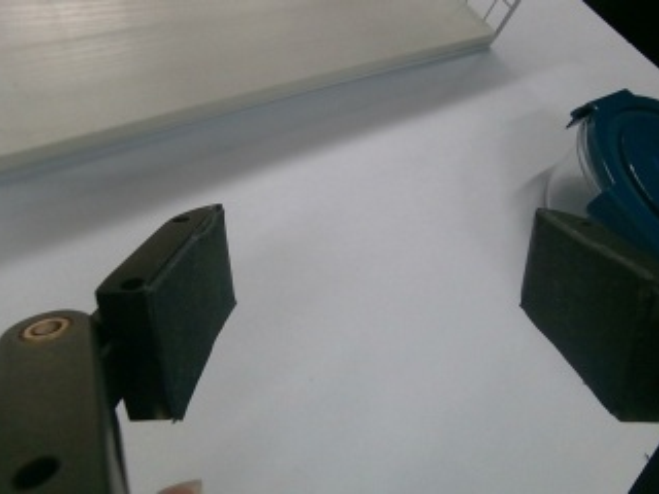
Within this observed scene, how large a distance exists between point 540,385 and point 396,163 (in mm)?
159

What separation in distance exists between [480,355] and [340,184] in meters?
0.127

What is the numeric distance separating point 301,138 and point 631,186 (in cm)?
19.1

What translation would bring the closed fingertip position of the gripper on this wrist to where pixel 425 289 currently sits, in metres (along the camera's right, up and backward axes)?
(0.040, -0.022, -0.139)

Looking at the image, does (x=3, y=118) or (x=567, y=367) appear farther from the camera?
(x=567, y=367)

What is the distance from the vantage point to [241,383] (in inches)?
7.75

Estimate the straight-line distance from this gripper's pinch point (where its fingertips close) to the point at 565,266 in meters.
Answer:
0.040

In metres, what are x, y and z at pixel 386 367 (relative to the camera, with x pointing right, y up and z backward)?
(0.028, -0.059, -0.220)

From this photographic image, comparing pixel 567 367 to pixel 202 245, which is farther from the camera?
pixel 567 367

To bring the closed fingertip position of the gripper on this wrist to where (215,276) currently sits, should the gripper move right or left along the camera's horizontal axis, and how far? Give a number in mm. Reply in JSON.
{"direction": "left", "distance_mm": 40}

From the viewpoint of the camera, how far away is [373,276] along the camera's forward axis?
245 mm

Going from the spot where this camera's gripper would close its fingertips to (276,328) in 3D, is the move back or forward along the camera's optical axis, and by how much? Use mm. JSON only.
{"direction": "forward", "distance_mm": 103}

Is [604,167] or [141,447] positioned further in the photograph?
[604,167]

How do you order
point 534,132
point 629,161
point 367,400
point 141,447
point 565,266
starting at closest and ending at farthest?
1. point 565,266
2. point 141,447
3. point 367,400
4. point 629,161
5. point 534,132

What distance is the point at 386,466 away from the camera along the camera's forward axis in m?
0.196

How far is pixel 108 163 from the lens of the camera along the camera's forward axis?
23.3cm

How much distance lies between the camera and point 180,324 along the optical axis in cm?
8.4

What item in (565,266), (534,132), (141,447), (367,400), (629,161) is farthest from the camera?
(534,132)

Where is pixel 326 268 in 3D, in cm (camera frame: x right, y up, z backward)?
(-0.1, -1.1, -23.9)

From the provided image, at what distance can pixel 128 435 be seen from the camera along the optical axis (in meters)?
0.175

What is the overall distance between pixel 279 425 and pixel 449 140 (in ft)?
0.749

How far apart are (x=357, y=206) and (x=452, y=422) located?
0.128 meters

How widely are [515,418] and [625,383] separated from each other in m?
0.167

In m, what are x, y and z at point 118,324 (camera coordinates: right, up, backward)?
(-0.035, -0.013, -0.075)

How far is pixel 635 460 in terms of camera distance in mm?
232

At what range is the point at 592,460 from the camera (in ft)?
0.740

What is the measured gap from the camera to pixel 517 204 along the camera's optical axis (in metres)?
0.309
